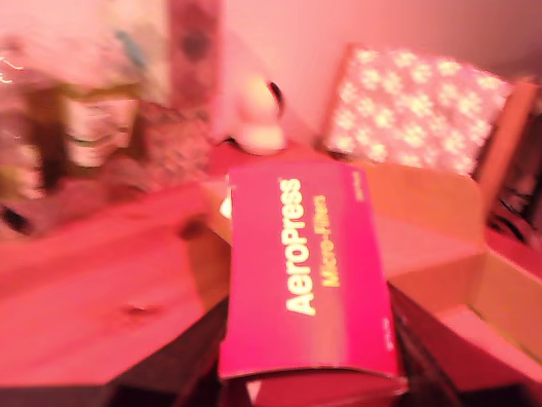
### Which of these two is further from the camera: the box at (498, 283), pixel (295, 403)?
box at (498, 283)

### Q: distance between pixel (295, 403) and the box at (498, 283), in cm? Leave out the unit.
36.7

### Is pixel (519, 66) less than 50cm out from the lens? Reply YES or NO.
NO

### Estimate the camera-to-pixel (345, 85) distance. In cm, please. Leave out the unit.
78.3

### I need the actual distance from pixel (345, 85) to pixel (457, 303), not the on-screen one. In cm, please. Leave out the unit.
46.8

